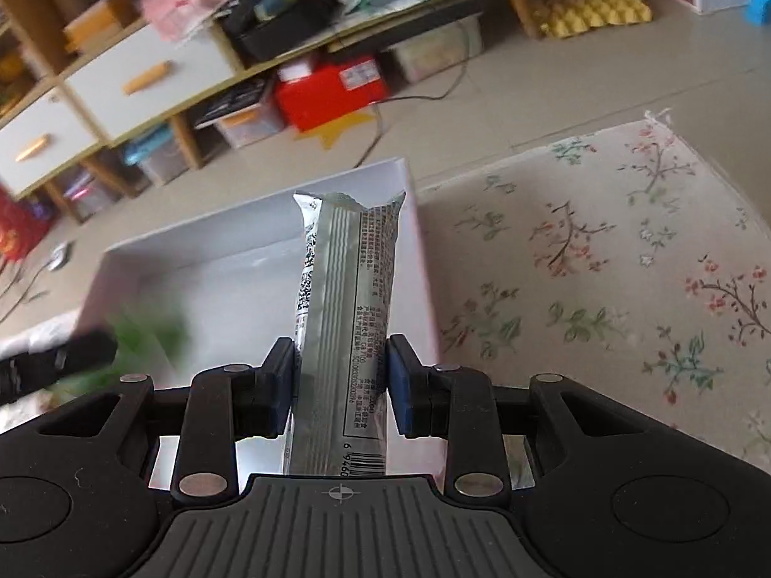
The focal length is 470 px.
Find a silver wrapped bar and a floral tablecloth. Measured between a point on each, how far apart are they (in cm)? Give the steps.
Silver wrapped bar: at (345, 323), depth: about 12.1 cm
Floral tablecloth: at (657, 278), depth: about 20.9 cm
Difference across the image: about 16.6 cm
Depth difference = 20.9 - 12.1 = 8.8 cm
Distance = sqrt(difference across the image^2 + depth difference^2) = sqrt(16.6^2 + 8.8^2) = 18.8 cm
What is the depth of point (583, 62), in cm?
82.8
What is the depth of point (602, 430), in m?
0.069
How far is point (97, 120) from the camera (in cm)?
95.5
